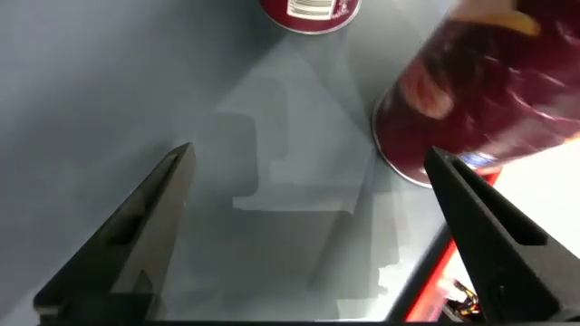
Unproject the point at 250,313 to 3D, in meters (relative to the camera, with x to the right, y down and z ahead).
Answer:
(-0.018, 0.067, 0.136)

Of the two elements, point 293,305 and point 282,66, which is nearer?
point 293,305

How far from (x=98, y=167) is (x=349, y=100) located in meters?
0.140

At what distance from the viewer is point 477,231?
92 millimetres

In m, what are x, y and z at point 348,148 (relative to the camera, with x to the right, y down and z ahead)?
(0.032, -0.011, 0.162)

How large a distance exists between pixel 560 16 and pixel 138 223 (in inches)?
4.73

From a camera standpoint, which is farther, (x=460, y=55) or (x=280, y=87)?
(x=280, y=87)

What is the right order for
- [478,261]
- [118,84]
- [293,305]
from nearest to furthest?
[478,261]
[293,305]
[118,84]

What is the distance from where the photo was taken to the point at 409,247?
150 millimetres

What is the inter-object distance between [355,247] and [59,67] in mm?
191

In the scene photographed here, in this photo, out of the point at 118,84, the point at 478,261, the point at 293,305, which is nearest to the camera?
the point at 478,261

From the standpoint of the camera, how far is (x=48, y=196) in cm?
14.7

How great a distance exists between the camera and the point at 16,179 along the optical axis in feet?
0.486

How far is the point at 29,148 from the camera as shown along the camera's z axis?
153 mm

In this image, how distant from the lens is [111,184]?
0.150 metres

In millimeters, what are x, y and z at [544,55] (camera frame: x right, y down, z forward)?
(64, -28, 74)

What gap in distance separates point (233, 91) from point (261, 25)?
4.8 centimetres

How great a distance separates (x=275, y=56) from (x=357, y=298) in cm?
13.9

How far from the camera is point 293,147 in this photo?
6.31 inches

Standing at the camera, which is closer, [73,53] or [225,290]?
[225,290]

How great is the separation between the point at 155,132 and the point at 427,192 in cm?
14.9

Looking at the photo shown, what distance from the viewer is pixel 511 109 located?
0.290ft

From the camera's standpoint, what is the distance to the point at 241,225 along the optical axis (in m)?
0.148
